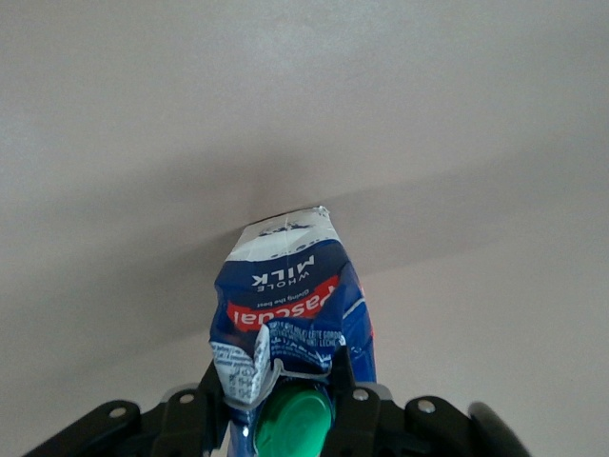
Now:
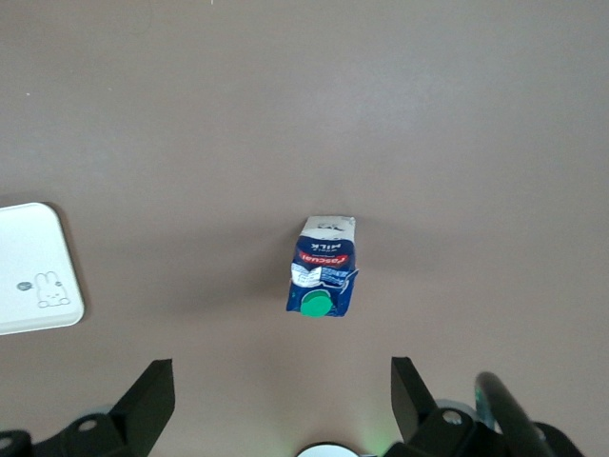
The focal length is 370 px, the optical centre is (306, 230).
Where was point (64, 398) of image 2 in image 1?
out of view
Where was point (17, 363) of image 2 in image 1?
out of view
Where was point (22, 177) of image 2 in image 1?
out of view
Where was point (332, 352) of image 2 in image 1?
hidden
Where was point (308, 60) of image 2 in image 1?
out of view
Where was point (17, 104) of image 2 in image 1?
out of view
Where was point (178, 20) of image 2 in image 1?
out of view
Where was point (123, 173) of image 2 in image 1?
out of view
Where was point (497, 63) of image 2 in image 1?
out of view
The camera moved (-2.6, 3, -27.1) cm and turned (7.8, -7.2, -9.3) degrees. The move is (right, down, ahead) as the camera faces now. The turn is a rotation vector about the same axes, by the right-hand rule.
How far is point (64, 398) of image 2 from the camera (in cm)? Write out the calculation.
Same point in image 1: out of view, so can't triangulate
Estimated depth ~ 68.7 cm
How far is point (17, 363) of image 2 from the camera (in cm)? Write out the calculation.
Same point in image 1: out of view, so can't triangulate
Estimated depth ~ 67.8 cm
